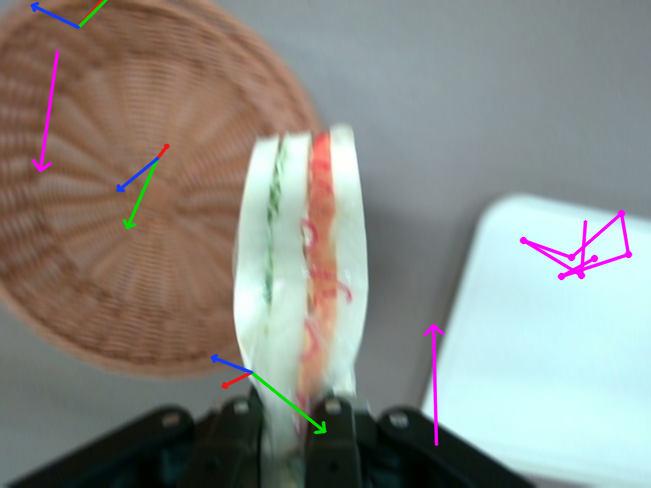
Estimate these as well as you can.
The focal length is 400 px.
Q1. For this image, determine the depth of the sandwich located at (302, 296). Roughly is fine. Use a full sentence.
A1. The sandwich located at (302, 296) has a depth from the camera of 0.14 m.

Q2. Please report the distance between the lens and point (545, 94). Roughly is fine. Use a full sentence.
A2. The camera sees point (545, 94) at a depth of 0.31 m.

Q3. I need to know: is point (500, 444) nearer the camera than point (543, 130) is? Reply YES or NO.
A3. NO.

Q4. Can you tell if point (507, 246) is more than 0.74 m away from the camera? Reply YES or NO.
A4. NO.

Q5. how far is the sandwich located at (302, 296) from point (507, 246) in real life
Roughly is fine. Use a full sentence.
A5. The estimated distance from the sandwich located at (302, 296) to point (507, 246) is 0.26 m.

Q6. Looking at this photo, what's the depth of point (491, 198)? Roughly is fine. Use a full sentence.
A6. Point (491, 198) lies at roughly 0.34 m from the camera.

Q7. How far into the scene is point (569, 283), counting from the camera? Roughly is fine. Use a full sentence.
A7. The estimated depth of point (569, 283) from the camera is 0.35 m.

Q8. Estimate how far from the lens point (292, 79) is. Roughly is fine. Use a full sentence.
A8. The camera's distance to point (292, 79) comes out to 0.26 m.

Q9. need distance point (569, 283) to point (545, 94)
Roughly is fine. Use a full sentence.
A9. Point (545, 94) lies at a distance from point (569, 283) of about 0.16 m.

